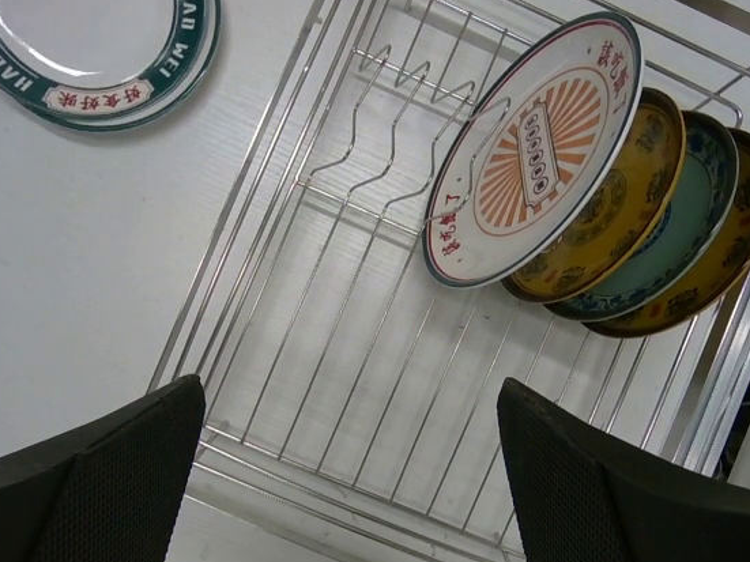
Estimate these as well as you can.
Operator: I need to center on the teal plate at pixel column 700, row 206. Shift left or right? Reply in plain English.
Robot: Horizontally, the teal plate at pixel column 700, row 206 is offset from the gripper to the right.
Operator: Relative to my gripper, is the white sunburst plate at pixel column 542, row 138 on the left or the right? Reply in plain English.
Robot: Measured against the claw, the white sunburst plate at pixel column 542, row 138 lies right.
Operator: What is the distance that the fingertips are from the yellow plate at pixel column 624, row 211? Reply in plain English.
Robot: From the fingertips, the distance to the yellow plate at pixel column 624, row 211 comes to 25.0 centimeters.
Operator: Determine if the end effector, advanced 10 centimeters along its pointing direction, would still be short of the white sunburst plate at pixel column 542, row 138. (Y/N)
Robot: Y
